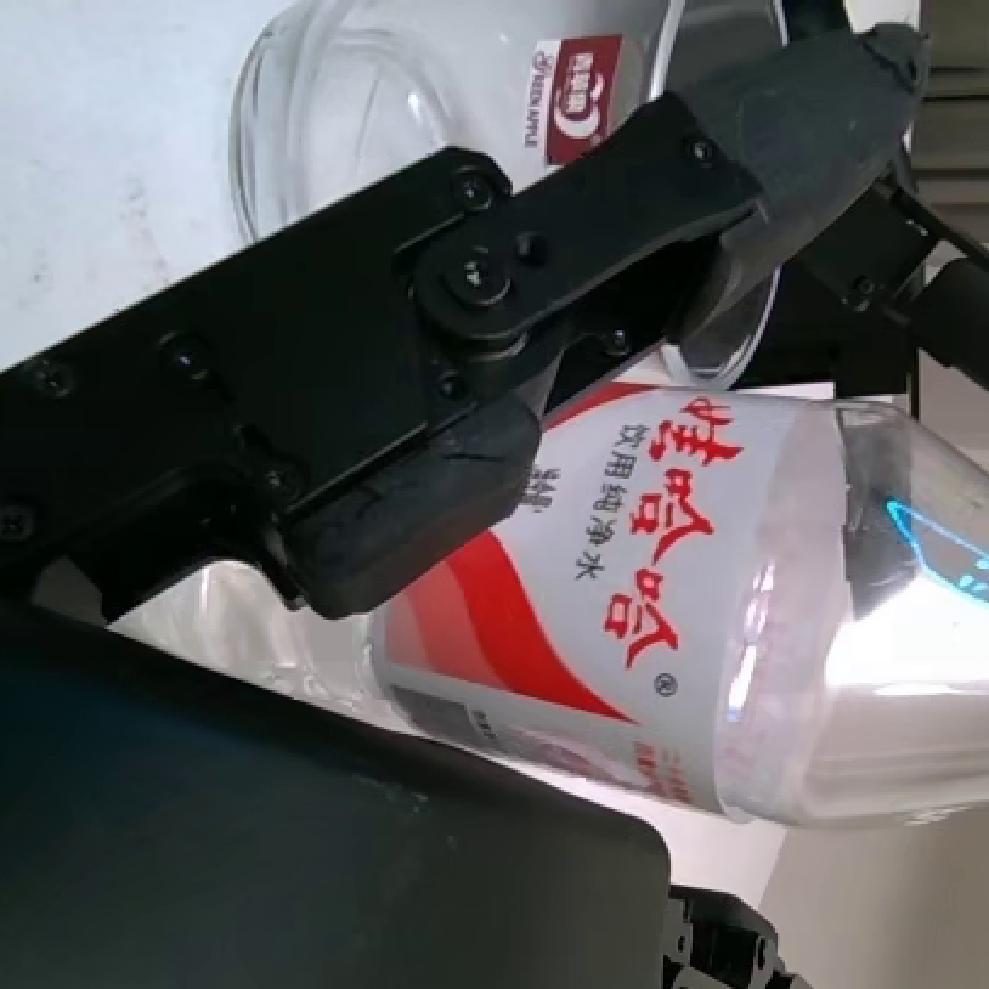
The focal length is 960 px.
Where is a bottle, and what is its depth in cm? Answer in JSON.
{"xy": [749, 606], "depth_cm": 10.2}
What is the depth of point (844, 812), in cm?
11.1
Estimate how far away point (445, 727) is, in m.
0.123
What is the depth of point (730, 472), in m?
0.107
